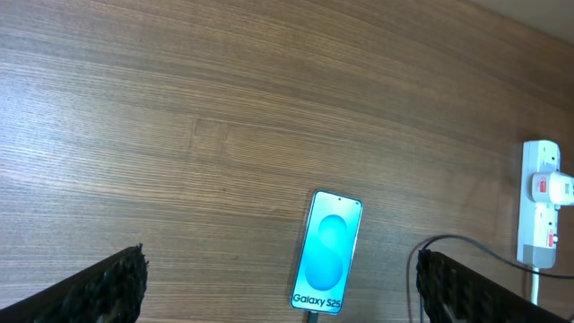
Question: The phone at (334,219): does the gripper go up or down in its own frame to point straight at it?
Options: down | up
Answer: down

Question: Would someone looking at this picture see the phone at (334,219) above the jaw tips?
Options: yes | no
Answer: yes

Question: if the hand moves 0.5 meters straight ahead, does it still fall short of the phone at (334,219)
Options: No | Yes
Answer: No

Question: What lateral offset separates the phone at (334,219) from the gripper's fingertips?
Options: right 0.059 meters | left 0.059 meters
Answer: right 0.059 meters

